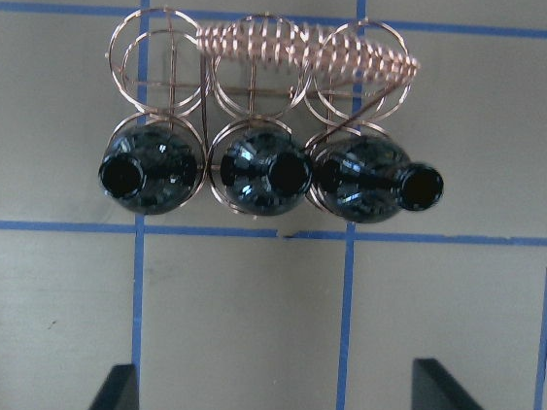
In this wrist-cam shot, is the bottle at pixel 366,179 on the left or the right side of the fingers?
right
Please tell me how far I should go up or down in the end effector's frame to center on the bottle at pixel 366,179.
up: 6.2cm
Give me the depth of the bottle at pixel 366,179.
32.5cm
